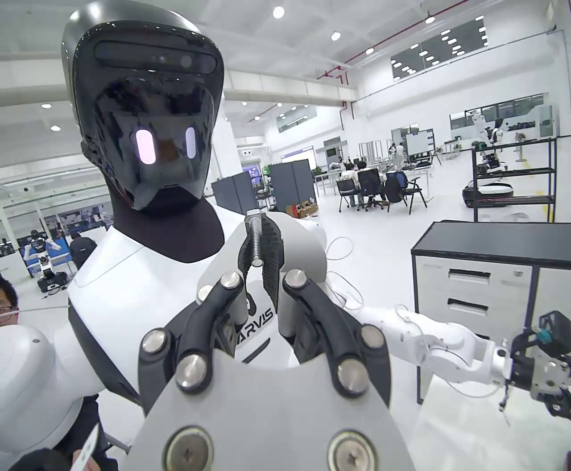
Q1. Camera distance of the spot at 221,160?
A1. 474 cm

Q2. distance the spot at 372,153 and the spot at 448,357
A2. 643 cm

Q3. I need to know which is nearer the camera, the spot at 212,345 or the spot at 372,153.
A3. The spot at 212,345

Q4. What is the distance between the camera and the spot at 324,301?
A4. 8 cm

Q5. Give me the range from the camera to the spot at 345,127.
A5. 673 cm

